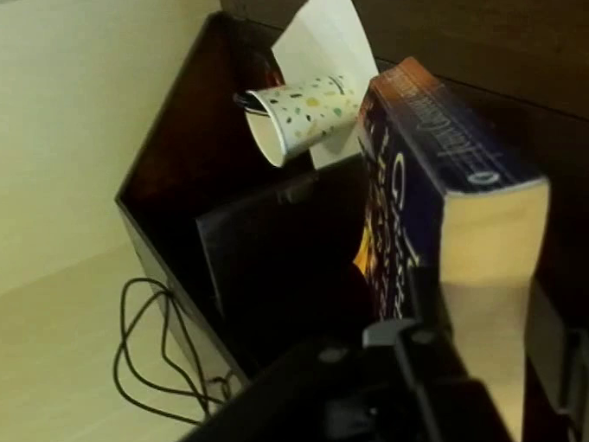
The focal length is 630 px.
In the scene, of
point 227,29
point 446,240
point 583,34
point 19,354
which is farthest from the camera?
point 19,354

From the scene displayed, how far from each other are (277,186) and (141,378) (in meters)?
0.576

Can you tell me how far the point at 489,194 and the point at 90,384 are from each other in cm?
110.3

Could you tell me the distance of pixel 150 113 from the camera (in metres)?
1.492

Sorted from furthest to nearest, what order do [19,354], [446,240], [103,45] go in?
[103,45]
[19,354]
[446,240]

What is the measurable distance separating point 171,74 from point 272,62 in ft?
2.074

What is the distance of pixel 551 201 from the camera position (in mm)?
494

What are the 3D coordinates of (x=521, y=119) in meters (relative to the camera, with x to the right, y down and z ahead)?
(0.181, -0.081, 0.489)

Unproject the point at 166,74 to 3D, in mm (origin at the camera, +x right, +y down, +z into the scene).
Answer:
(-283, -330, 1483)

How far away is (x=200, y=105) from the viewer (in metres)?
1.058

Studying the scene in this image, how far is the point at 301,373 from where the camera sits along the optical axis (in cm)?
11.3

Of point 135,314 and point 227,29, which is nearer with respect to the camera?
point 227,29

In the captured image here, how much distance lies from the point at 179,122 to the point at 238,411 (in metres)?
0.981

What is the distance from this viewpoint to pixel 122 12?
1.397 m

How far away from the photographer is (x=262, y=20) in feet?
2.935

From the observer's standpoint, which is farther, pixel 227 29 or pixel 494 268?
pixel 227 29

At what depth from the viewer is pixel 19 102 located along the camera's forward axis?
4.449 ft

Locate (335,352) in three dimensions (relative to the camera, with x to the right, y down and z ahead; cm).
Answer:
(0.8, 2.5, 12.0)

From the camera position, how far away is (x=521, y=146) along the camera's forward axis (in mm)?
501

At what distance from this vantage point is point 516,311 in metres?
0.163

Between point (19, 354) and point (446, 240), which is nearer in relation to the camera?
point (446, 240)

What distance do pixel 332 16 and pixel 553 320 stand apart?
61.1 cm

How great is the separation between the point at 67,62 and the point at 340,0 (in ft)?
2.854
